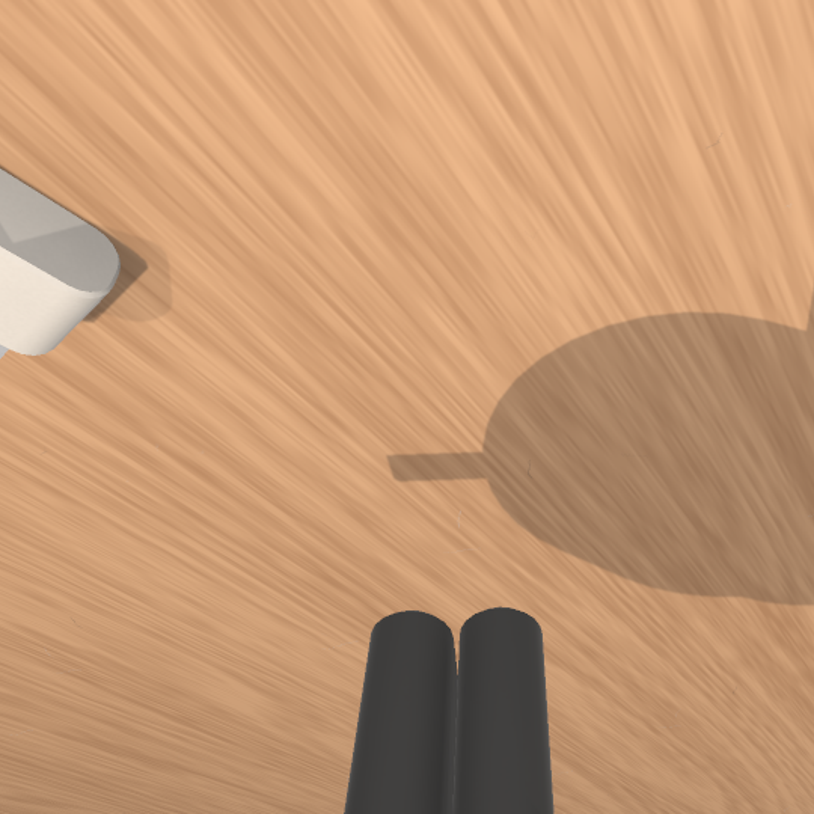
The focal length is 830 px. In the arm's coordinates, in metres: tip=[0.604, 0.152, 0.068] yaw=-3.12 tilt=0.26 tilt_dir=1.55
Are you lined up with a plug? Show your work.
Plug: pixel (23, 264)
Going straight down, the gripper lands at: (467, 328)
Error right in the image ≈ -0.077 m
Error up in the image ≈ 0.038 m
Image right, in the arm's axes = (cos(yaw), sin(yaw)) = (cos(-3.12), sin(-3.12)) = (-1.000, -0.022)
Image up, in the arm's axes = (-sin(yaw), cos(yaw)) = (0.022, -1.000)
Move = error right · image right + error up · image up = -0.077 · (-1.000, -0.022) + 0.038 · (0.022, -1.000) = (0.078, -0.036) m
New position = tip + move = (0.604, 0.152) + (0.078, -0.036) = (0.682, 0.116) m
Length of the move = √(0.078² + (-0.036)²) = 0.086 m
Lined up (within 0.02 m)? 0.086 ≥ 0.02, so no
